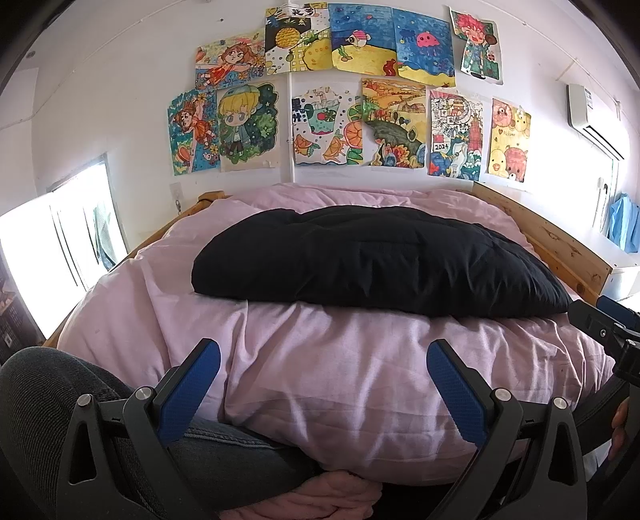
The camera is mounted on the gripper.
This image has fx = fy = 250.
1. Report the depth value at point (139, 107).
71.1 cm.
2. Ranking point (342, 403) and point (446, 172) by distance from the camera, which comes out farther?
Point (446, 172).
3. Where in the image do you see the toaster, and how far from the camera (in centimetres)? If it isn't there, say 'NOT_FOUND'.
NOT_FOUND
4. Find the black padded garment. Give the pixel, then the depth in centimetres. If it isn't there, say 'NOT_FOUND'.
(372, 259), 23.6 cm
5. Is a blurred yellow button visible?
No.
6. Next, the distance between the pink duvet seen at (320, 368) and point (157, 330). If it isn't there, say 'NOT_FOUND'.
17.8 cm.
